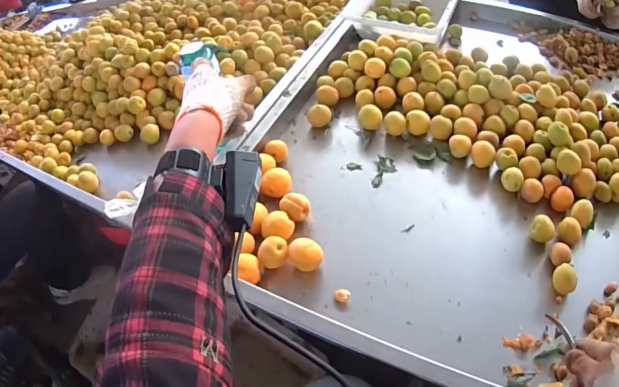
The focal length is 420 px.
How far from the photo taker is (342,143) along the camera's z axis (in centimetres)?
86.7

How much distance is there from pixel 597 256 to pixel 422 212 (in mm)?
343

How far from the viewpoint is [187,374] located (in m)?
0.214

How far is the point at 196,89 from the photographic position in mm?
423

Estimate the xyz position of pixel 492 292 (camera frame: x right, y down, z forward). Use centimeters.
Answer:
(29.2, 15.1, 59.5)

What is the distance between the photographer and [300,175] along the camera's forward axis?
0.824m

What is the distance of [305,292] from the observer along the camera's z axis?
64.7cm

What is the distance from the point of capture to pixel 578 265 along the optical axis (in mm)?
594

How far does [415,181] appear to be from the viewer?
0.773 meters

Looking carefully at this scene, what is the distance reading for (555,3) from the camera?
1.124 meters

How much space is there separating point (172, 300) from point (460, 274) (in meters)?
0.496

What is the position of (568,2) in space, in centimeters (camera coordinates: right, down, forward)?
(91.2, -63.2, 109.9)

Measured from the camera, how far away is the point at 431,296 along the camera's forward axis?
601mm

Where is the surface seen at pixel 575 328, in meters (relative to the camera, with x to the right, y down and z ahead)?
(0.423, 0.201, 0.524)

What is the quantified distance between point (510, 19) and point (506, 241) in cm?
84.7
